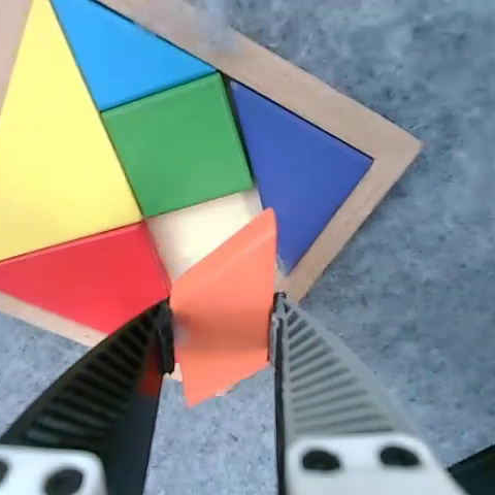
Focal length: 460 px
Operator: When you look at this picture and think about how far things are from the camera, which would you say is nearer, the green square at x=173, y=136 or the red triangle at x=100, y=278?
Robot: the green square
